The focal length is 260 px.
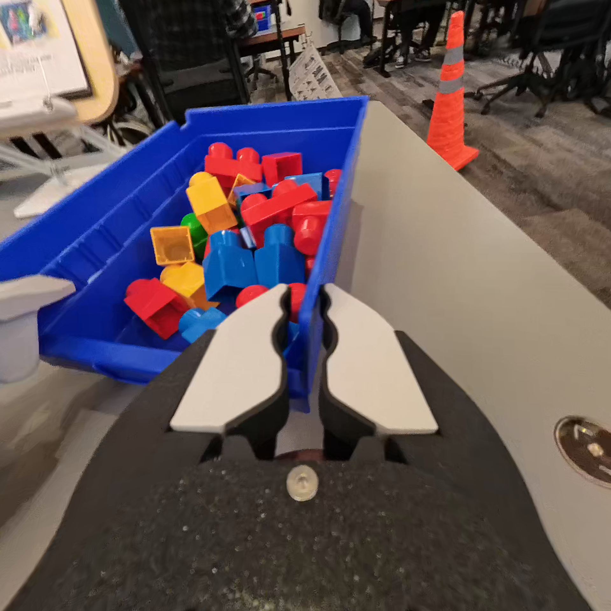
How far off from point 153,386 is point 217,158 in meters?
0.295

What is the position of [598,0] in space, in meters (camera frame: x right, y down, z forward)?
(1.857, -1.932, 1.625)

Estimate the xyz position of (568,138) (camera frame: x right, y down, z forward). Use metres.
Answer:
(1.761, -1.114, 1.714)

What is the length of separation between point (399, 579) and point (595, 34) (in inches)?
127.00

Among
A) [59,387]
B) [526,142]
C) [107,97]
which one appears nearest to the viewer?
[59,387]

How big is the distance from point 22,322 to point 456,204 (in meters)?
0.396

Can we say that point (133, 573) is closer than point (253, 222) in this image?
Yes

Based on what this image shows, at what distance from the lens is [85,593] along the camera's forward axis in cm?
3.7

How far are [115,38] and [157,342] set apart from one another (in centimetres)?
355.8

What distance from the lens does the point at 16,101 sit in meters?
0.311

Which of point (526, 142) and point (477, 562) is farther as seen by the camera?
point (526, 142)

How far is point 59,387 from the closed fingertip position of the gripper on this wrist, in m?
0.228

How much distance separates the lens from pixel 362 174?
0.368m

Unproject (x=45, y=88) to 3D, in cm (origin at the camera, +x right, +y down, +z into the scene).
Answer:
(-31.4, -26.2, 30.9)

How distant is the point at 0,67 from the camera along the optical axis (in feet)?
0.994

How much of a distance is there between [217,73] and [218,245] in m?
1.853

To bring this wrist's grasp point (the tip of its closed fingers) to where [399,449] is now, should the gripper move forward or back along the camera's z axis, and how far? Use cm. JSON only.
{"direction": "back", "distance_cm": 8.4}

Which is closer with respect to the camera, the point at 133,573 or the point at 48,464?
the point at 133,573

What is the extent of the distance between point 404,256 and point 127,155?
0.926 ft

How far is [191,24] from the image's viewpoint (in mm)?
1331

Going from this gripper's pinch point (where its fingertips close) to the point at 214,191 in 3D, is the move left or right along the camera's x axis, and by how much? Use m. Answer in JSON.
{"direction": "left", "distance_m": 0.085}

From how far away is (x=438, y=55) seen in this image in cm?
365.8

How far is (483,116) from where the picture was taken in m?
2.131

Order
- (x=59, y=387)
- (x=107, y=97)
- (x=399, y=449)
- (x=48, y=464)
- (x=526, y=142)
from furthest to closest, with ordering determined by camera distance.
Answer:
(x=526, y=142)
(x=107, y=97)
(x=59, y=387)
(x=48, y=464)
(x=399, y=449)

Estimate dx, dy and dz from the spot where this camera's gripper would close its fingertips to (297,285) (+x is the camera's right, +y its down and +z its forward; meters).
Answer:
(-0.006, -0.005, 0.041)

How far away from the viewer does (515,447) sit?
145 mm

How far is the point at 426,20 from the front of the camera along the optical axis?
3204mm
